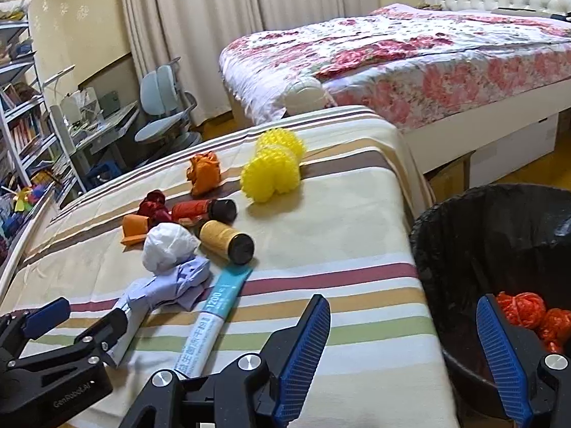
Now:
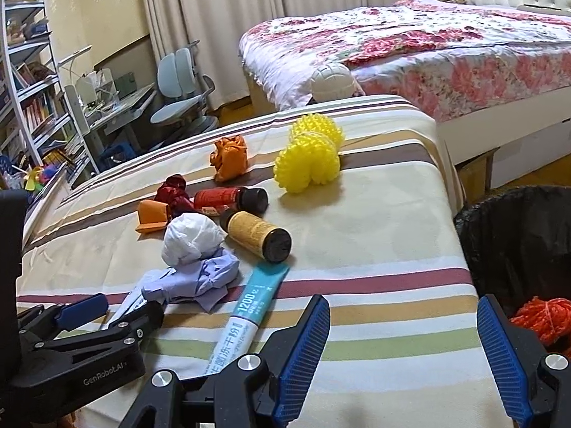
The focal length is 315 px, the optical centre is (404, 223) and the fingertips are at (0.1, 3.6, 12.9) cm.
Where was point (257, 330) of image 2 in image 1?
[223, 323]
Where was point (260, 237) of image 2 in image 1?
[225, 242]
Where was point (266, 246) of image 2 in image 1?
[231, 249]
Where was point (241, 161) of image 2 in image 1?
[214, 175]
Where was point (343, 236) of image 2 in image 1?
[301, 239]
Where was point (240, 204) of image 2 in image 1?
[212, 214]
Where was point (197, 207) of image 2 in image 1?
[174, 219]
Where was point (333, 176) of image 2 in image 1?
[294, 185]
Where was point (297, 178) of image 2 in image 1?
[262, 188]
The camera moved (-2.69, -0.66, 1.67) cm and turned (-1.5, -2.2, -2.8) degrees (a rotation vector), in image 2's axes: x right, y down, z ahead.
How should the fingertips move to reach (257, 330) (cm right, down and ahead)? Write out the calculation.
Same point in image 1: (223, 323)
Lens distortion: too large to triangulate
Estimated depth ≈ 15.3 cm
Right of the camera ≈ -8.2 cm
Down from the camera ≈ 5.9 cm
From the fingertips = (right, down, depth) - fingertips = (-8.2, 5.9, 15.3) - (0.1, 3.6, 12.9) = (-8.3, 2.3, 2.4) cm
Would closing now pinch that exact spot? no
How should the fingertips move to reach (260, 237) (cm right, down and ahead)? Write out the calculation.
Same point in image 1: (225, 242)
Lens distortion: too large to triangulate
Estimated depth ≈ 18.2 cm
Right of the camera ≈ -9.0 cm
Down from the camera ≈ 0.9 cm
From the fingertips = (right, down, depth) - fingertips = (-9.0, 0.9, 18.2) - (0.1, 3.6, 12.9) = (-9.1, -2.7, 5.3) cm
Would closing now pinch that exact spot? no
